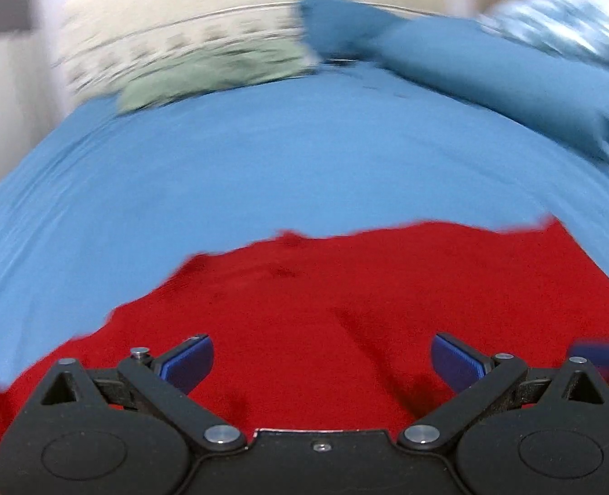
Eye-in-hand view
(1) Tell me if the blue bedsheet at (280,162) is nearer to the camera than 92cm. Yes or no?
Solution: Yes
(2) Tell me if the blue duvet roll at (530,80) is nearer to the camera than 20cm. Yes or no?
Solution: No
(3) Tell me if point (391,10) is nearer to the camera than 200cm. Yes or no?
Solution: Yes
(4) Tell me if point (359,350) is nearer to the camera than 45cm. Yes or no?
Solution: Yes
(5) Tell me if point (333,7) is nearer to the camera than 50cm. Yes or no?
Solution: No
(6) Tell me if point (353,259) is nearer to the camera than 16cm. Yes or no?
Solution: No
